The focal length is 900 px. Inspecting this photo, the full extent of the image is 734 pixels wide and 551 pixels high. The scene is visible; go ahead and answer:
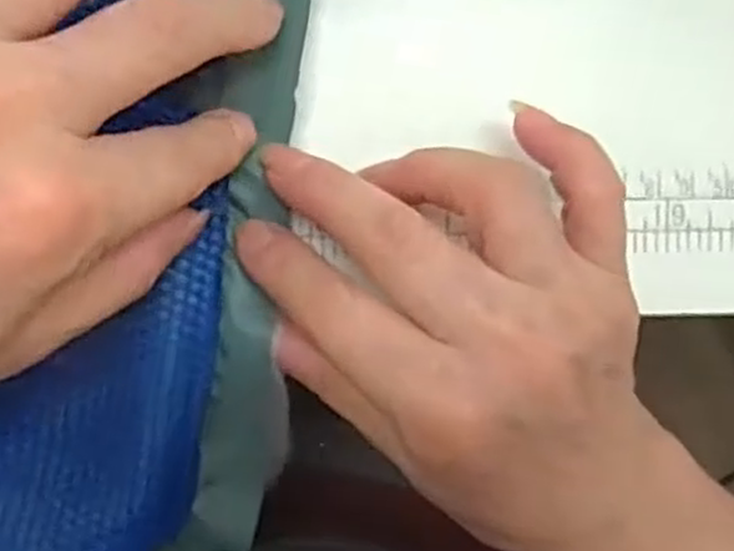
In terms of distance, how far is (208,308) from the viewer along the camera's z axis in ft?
0.807

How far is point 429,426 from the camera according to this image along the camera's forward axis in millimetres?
214

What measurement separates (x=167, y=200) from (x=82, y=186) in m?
0.025

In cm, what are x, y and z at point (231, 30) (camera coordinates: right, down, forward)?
(-3.2, -5.9, 21.4)

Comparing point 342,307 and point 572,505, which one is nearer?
point 342,307

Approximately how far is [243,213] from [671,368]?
685mm

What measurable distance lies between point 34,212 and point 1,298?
2.0 centimetres

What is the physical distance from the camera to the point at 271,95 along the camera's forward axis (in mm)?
244

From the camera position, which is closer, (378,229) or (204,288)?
(378,229)

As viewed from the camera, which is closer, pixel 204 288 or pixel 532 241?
pixel 532 241

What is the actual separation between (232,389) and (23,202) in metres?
0.097

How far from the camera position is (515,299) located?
0.215 metres

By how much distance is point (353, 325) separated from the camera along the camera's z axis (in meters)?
0.216

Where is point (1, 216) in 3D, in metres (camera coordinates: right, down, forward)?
(-0.068, -0.011, 0.169)

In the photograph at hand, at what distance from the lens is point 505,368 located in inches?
8.25

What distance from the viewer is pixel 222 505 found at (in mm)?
266

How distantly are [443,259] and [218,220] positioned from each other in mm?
68

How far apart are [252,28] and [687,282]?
5.66 inches

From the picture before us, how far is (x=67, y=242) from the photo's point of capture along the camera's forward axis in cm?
17.8

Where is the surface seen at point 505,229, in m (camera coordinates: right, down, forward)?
(0.033, -0.011, 0.214)

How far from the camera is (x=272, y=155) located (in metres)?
0.243
